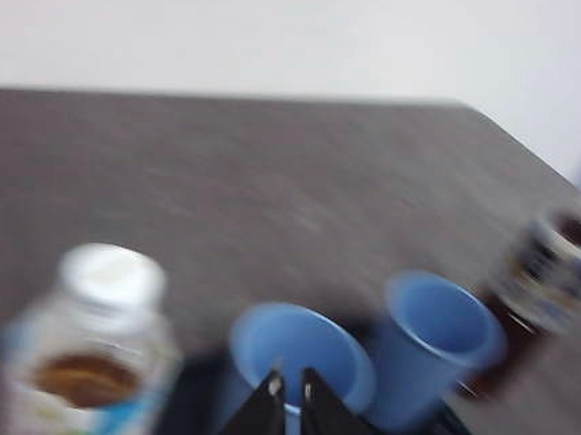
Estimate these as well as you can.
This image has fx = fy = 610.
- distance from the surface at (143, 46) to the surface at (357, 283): 39.1 cm.
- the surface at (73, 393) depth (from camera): 22.5 cm.
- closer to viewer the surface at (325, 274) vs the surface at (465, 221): The surface at (325, 274).
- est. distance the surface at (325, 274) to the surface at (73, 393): 41.4 cm.
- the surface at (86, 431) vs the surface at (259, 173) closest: The surface at (86, 431).
